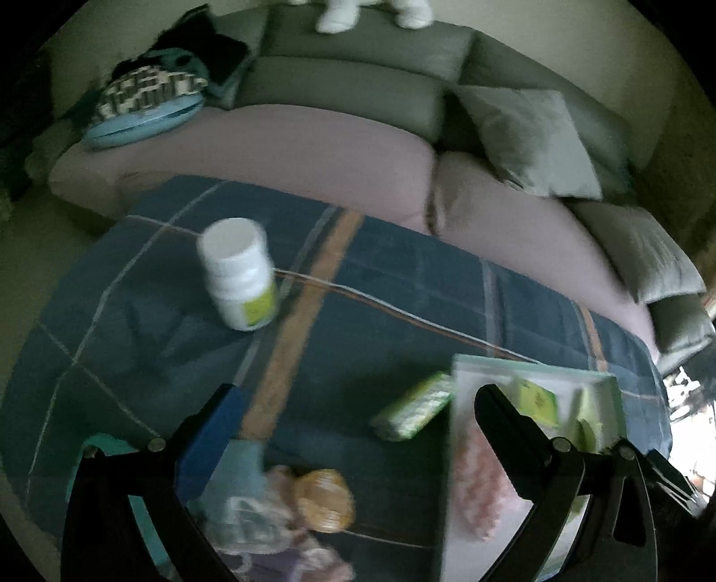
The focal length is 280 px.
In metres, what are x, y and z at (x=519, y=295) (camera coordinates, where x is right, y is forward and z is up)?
(0.230, 0.338, 0.018)

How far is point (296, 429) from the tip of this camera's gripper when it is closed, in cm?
10.8

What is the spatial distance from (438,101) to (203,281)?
2.810ft

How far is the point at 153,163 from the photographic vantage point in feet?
1.471

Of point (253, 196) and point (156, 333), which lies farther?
point (253, 196)

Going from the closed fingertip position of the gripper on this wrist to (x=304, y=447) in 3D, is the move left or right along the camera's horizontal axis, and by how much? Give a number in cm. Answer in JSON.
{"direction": "left", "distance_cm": 4.1}

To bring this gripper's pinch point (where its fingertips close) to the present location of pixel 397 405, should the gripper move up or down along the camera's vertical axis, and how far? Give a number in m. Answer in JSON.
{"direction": "down", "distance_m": 0.038}

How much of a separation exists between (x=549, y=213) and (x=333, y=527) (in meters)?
0.733

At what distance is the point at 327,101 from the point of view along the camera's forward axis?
0.695 metres

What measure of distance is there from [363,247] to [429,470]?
0.255 m

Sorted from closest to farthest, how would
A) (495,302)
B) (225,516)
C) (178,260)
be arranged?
(225,516) < (178,260) < (495,302)

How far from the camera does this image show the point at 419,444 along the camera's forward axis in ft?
0.690

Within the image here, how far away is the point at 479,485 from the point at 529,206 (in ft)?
1.980

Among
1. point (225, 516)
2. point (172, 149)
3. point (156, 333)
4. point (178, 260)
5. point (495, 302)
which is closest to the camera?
point (225, 516)

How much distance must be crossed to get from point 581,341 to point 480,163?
0.572 metres

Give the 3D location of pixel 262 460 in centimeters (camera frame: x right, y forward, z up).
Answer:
(-7.4, 18.3, -12.0)

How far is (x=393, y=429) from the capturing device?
178mm

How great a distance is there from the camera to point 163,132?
54.2 centimetres

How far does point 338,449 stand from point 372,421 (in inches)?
1.42

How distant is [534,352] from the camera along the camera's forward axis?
0.282m

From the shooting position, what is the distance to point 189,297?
0.816 feet

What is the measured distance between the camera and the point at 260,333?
247mm

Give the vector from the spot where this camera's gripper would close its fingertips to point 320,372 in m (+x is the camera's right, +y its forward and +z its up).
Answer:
(-0.031, 0.104, -0.022)

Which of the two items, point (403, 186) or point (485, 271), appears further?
point (403, 186)

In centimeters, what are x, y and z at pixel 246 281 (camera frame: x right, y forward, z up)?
(-8.4, 19.9, 2.1)

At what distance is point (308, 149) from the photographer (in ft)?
1.644
